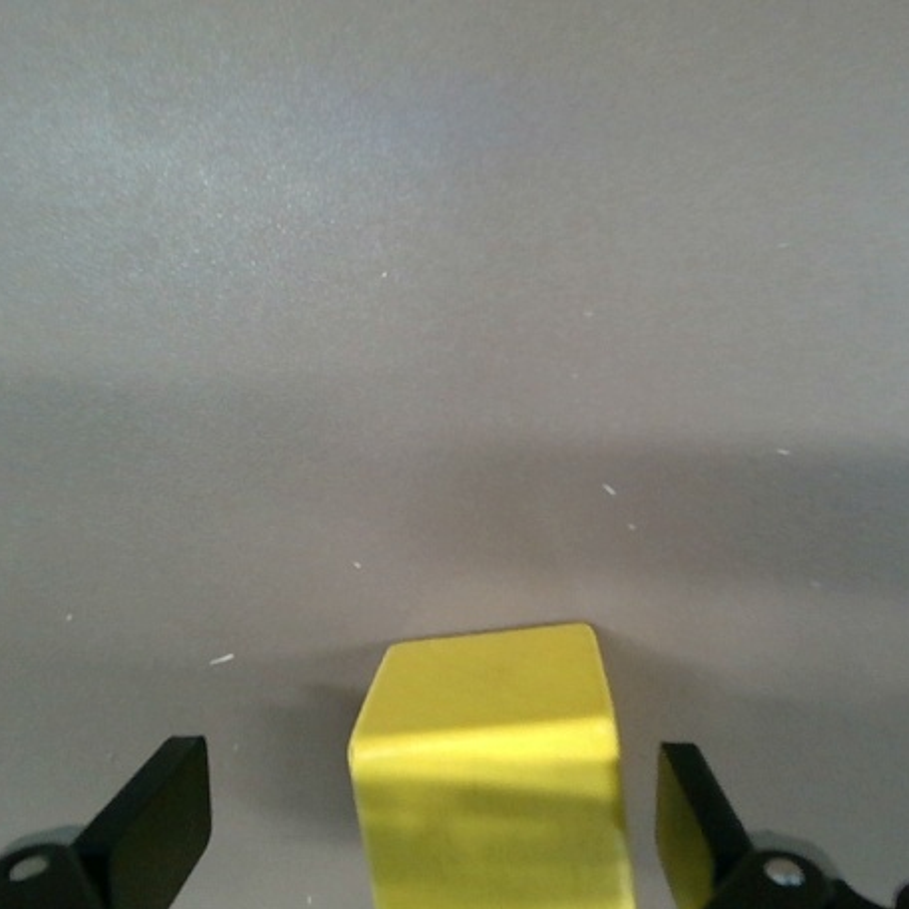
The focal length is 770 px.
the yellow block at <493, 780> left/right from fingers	1 cm right
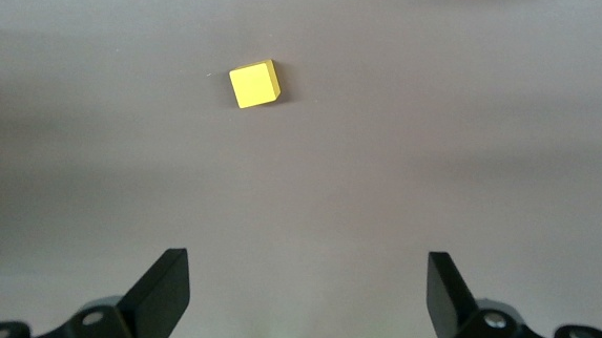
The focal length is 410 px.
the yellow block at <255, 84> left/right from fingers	9 cm left
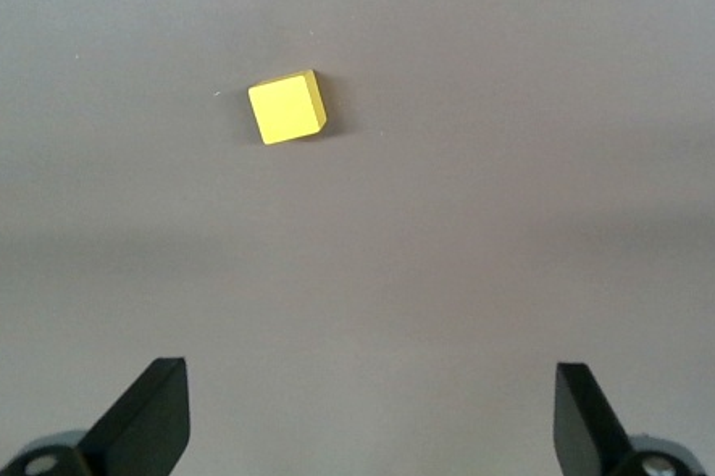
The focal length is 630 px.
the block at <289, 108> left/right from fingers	9 cm left
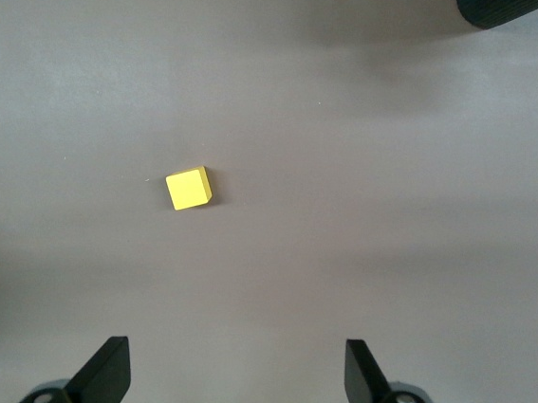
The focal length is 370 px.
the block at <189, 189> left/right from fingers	9 cm left
